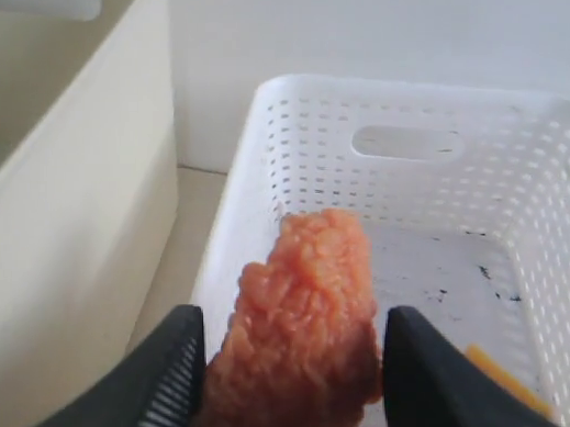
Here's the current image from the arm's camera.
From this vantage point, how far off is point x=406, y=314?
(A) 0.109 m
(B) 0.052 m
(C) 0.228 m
(A)
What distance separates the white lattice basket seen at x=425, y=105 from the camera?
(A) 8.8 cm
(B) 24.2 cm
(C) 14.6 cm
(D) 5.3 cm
(B)
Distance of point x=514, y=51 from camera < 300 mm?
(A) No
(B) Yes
(B)
